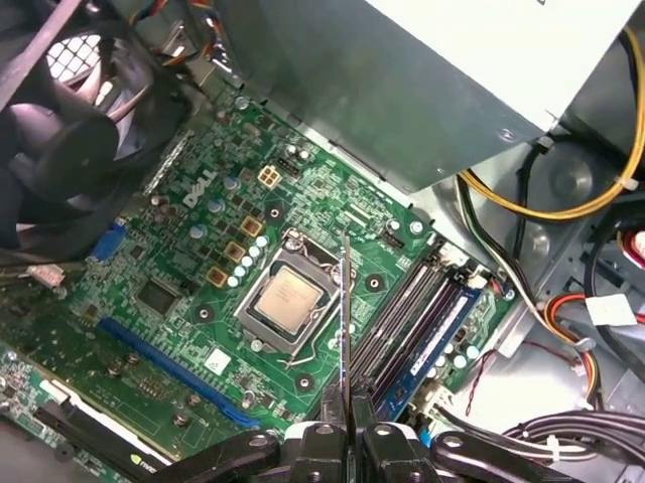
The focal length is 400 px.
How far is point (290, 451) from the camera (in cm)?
10.1
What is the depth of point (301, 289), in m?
0.241
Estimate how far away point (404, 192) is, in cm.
25.4
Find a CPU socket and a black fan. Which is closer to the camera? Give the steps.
CPU socket: pixel (294, 294), depth ≈ 24.1 cm
Black fan: pixel (77, 156), depth ≈ 14.0 cm
Compare the depths: 14.0 < 24.1
Answer: black fan
